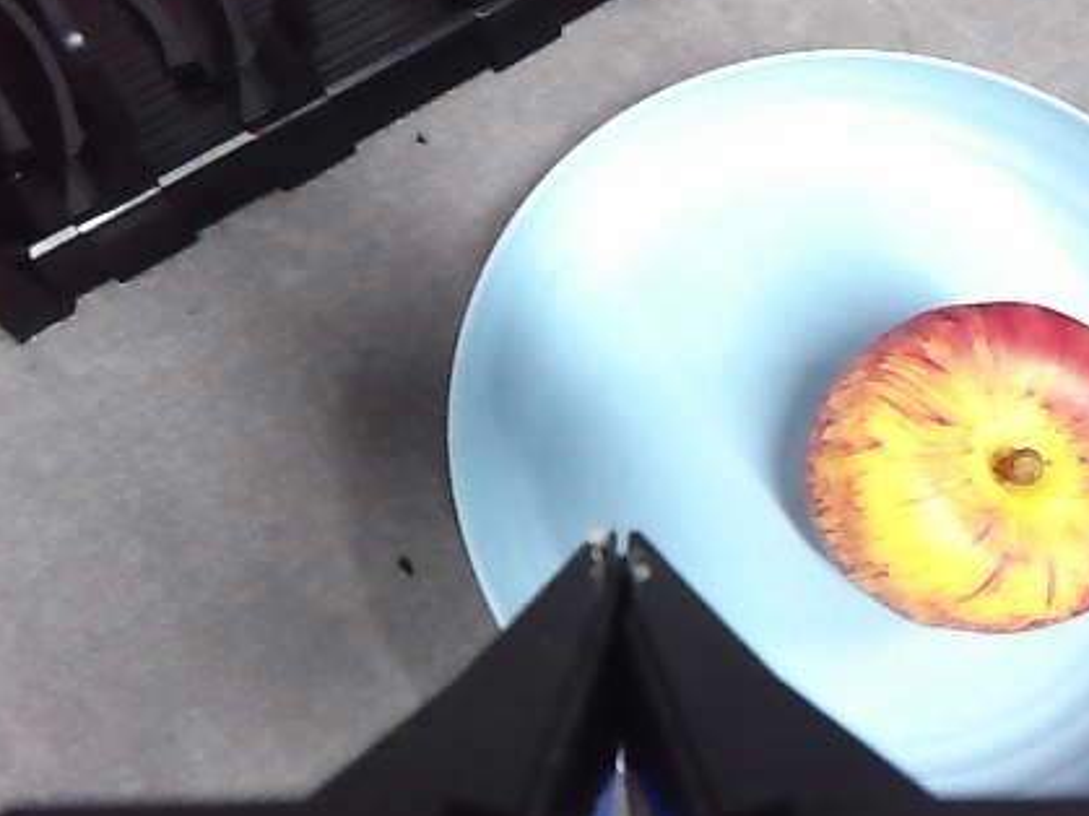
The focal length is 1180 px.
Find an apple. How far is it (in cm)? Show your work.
Location: (988, 461)
Edge pixels: (990, 305), (990, 630)
Size in the image = 630 - 305 = 325 px
Physical size ≈ 7.1 cm
Distance from the camera = focal length * physical size / size in the image = 1180 * 7.1 / 325 = 25.8 cm
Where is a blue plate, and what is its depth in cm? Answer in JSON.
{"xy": [677, 294], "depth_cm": 31.4}
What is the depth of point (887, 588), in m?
0.26
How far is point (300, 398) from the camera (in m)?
0.30
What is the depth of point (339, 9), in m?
0.34
